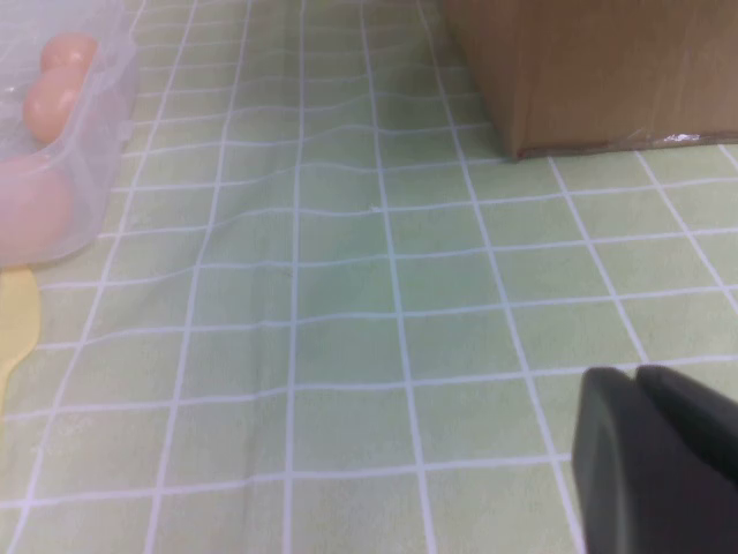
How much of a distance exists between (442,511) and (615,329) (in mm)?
113

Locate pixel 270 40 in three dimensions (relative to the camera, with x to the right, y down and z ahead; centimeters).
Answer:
(-6.9, -18.9, 54.3)

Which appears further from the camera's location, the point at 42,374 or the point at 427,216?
the point at 427,216

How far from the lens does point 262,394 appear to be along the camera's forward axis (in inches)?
11.12

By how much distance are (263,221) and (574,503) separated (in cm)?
21.1

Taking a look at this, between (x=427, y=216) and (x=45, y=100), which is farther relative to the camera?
(x=45, y=100)

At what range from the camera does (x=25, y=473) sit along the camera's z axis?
26.4 centimetres

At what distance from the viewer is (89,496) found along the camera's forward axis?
0.834 feet

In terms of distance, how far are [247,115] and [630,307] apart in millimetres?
273

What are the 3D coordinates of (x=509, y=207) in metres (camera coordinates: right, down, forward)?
(0.077, -0.040, 0.362)

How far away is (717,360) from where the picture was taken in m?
0.28

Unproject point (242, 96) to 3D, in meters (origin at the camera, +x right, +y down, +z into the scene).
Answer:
(-0.080, -0.129, 0.477)

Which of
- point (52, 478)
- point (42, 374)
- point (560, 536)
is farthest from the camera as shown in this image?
point (42, 374)

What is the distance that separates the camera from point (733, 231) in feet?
1.09

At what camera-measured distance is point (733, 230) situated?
0.33m

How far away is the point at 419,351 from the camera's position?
29.3cm

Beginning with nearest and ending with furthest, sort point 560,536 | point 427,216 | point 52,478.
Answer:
point 560,536 → point 52,478 → point 427,216

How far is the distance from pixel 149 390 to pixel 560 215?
21.4 cm

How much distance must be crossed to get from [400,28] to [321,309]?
12.24 inches

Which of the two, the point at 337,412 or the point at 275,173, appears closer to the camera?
the point at 337,412

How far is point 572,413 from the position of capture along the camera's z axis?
0.26 m

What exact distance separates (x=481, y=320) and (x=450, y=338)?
18 millimetres

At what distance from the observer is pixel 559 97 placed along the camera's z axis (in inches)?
14.45
